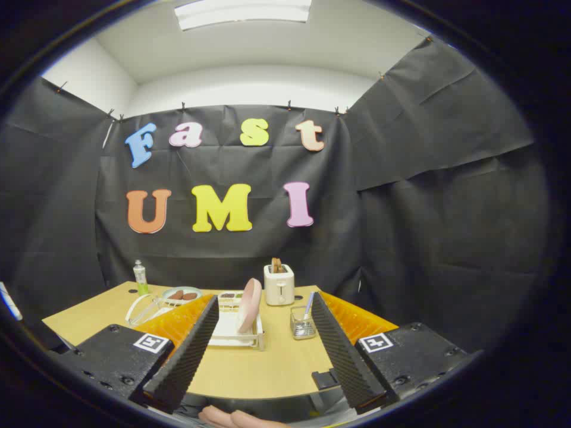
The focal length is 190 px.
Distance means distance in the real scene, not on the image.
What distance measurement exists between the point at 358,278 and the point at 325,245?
37.4cm

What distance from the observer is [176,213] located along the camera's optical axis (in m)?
1.011

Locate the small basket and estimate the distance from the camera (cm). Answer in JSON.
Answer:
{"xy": [302, 327], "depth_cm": 47.9}

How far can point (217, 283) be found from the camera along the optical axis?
3.341ft

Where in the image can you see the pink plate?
(250, 304)

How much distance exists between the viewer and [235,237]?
3.535ft

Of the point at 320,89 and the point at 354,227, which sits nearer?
the point at 354,227

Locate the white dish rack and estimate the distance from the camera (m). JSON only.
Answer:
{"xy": [232, 330], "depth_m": 0.491}

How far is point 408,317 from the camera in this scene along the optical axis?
2.185 feet

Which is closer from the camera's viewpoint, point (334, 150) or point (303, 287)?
point (303, 287)

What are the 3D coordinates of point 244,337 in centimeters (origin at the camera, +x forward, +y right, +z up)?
(40.5, -10.1, -38.2)

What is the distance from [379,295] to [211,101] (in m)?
1.963

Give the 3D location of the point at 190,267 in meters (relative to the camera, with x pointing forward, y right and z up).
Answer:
(0.995, -0.556, -0.362)

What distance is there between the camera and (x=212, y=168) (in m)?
1.076

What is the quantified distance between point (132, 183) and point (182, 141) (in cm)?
46.2

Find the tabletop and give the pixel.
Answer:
(250,368)

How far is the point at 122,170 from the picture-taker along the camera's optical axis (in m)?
0.909

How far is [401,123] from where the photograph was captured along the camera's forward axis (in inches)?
29.72

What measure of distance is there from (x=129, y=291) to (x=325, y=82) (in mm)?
2451

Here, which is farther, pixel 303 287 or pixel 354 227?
pixel 354 227

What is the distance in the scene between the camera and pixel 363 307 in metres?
1.070
